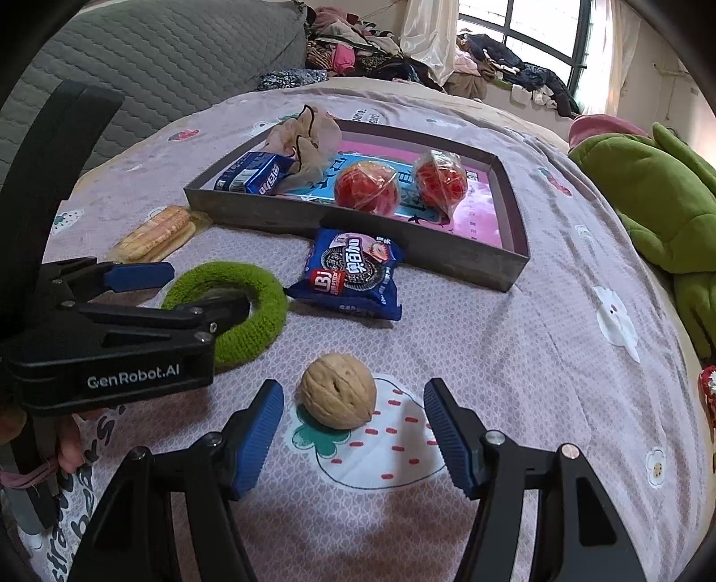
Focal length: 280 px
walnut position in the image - (x=338, y=396)
